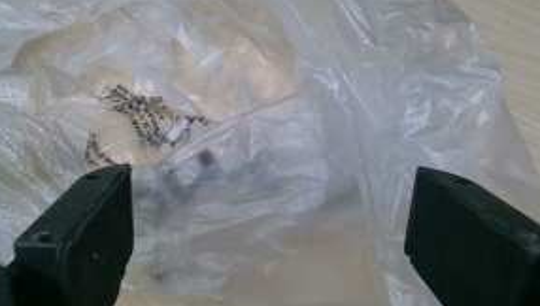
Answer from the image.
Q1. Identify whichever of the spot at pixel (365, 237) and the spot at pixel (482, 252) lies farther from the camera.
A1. The spot at pixel (365, 237)

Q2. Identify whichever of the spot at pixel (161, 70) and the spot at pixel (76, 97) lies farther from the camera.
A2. The spot at pixel (161, 70)

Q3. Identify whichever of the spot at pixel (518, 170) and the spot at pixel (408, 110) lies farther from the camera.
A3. The spot at pixel (408, 110)

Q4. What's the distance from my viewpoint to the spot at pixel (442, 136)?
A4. About 175 mm

